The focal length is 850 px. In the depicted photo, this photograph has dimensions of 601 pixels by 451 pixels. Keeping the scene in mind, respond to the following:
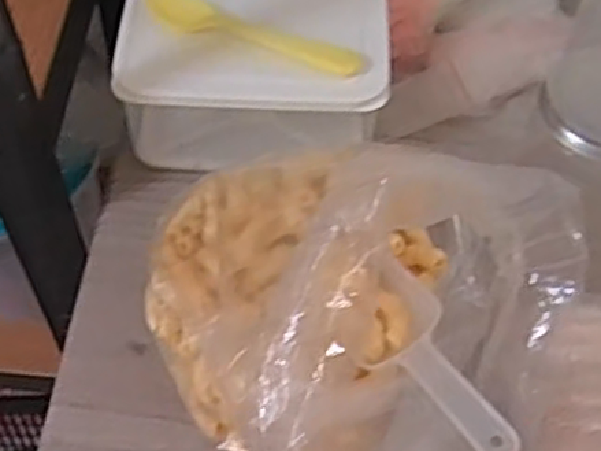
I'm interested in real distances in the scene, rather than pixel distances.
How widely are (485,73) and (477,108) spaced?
0.114ft

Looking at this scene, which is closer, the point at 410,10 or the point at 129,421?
the point at 129,421

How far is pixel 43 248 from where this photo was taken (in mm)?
657

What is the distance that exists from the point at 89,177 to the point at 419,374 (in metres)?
0.43

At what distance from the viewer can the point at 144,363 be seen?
1.853 ft

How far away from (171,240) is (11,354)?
50.3cm

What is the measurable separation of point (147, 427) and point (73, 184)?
12.11 inches

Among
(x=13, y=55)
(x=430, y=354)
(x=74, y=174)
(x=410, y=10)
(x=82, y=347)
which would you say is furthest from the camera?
(x=74, y=174)

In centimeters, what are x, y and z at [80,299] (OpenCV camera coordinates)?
(-15.8, 5.3, 59.9)

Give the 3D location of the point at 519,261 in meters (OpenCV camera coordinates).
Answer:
(0.113, 0.019, 0.452)

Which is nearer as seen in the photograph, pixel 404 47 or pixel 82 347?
pixel 82 347

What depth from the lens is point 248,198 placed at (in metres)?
0.51

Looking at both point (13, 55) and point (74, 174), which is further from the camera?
point (74, 174)

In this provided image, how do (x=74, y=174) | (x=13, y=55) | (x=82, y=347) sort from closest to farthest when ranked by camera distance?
(x=13, y=55)
(x=82, y=347)
(x=74, y=174)

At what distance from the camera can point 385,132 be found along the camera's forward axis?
0.71 meters

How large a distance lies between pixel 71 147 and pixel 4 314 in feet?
0.79

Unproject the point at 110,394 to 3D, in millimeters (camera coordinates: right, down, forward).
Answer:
(-126, 111, 554)

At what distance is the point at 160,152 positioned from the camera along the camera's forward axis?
2.123 ft

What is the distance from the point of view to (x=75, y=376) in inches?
22.21

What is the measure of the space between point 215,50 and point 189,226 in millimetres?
147

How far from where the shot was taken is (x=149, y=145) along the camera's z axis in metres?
0.65

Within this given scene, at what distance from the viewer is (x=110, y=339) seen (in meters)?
0.58

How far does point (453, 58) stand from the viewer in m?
0.71
